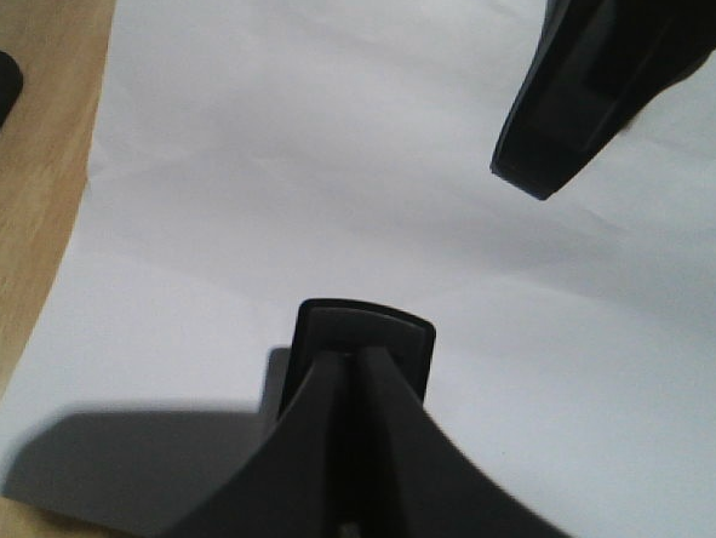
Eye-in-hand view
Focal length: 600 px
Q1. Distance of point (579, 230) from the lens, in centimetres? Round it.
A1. About 25 cm.

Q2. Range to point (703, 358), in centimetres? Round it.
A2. About 23 cm.

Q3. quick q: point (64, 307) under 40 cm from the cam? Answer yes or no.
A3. Yes.

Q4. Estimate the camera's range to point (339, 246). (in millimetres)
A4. About 235 mm.

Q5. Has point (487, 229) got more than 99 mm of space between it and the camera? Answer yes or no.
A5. Yes.

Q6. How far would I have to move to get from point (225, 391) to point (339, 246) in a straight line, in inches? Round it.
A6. About 3 in.

